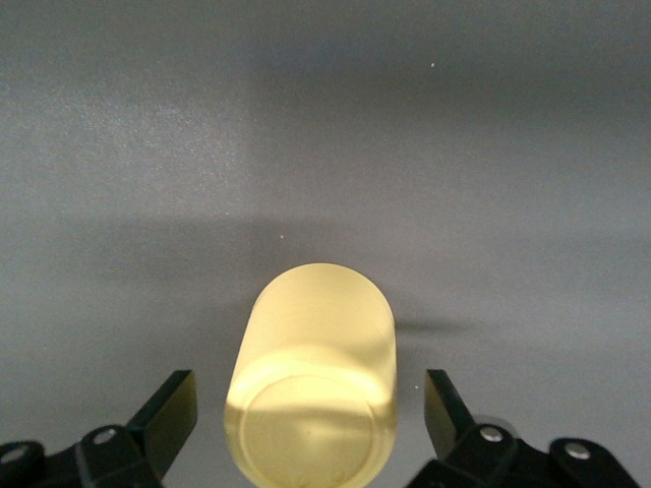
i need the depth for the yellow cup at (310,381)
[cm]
About 12.1 cm.
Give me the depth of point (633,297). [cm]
About 20.3 cm.
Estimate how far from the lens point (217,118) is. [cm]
About 19.4 cm.
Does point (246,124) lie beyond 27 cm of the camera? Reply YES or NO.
NO.
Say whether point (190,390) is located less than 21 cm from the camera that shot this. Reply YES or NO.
YES.
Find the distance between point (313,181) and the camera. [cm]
About 19.7 cm.
